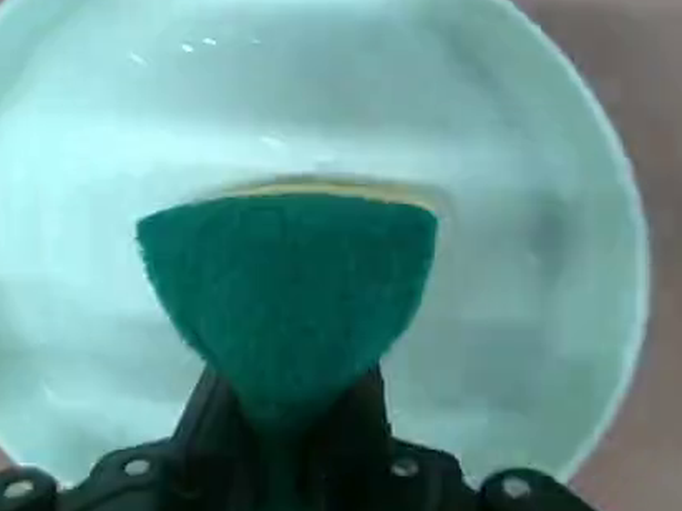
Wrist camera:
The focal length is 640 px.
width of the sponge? 0.050m
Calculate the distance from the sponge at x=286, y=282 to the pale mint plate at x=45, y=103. 0.083m
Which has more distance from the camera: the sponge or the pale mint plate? The pale mint plate
